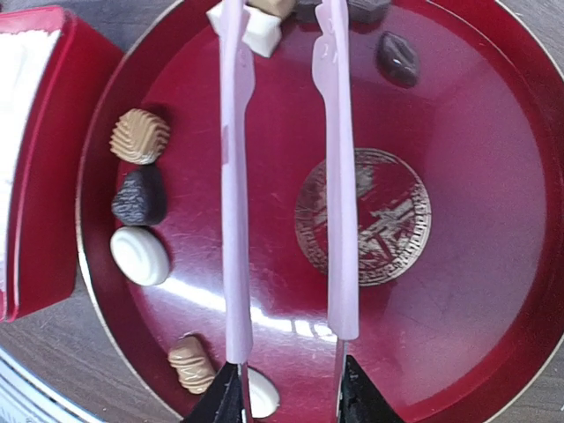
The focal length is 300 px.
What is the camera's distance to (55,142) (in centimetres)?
12.3

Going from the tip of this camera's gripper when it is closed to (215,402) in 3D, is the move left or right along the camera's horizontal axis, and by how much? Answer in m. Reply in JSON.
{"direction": "left", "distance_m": 0.020}

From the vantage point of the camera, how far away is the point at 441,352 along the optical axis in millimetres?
146

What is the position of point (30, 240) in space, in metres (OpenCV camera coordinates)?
(-0.138, 0.017, 0.119)

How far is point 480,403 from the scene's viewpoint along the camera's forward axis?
0.133 m

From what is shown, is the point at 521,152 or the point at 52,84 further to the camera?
the point at 521,152

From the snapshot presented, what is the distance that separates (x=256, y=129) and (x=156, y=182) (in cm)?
6.0

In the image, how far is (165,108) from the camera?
0.499 feet

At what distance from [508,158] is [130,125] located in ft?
0.690

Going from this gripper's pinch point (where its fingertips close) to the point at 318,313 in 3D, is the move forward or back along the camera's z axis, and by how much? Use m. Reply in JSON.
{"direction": "forward", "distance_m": 0.058}

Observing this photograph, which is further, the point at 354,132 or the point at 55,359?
the point at 55,359

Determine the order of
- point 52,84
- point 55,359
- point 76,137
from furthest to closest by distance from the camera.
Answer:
point 55,359
point 76,137
point 52,84

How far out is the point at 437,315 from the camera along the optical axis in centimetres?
14.6

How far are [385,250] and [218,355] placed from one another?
11.0cm

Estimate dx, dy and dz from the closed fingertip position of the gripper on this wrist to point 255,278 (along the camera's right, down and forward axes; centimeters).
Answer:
(-1.8, -1.9, 6.0)

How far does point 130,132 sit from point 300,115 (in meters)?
0.088

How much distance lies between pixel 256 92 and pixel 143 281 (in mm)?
117

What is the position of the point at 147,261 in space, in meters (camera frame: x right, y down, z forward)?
(-0.073, 0.027, 0.143)

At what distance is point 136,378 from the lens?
0.539 feet

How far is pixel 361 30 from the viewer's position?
14.3 cm

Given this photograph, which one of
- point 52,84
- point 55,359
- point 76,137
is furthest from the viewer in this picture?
point 55,359

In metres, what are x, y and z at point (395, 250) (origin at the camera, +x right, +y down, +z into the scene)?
(0.056, 0.021, 0.146)

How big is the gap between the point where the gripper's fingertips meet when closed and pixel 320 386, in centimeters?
7.9

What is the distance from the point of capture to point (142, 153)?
0.138 metres

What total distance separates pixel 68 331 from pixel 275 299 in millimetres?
163

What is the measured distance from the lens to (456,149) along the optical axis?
142 mm
